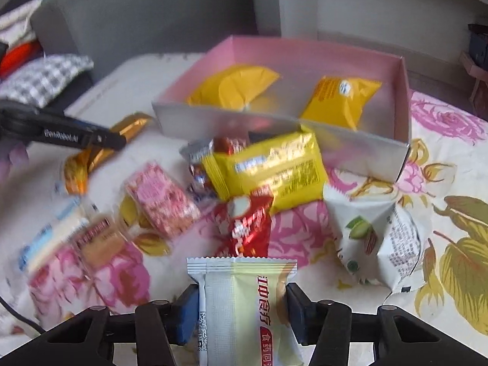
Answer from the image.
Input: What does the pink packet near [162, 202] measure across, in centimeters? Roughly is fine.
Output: approx. 4 cm
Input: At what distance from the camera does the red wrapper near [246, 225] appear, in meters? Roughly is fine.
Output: approx. 0.18 m
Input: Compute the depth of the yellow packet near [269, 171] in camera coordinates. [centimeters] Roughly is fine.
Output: approx. 20 cm
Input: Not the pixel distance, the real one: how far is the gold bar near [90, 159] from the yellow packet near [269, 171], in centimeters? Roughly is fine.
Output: approx. 20 cm
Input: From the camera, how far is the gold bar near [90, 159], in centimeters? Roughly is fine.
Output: approx. 27 cm
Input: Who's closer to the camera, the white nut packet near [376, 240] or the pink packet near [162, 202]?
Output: the white nut packet
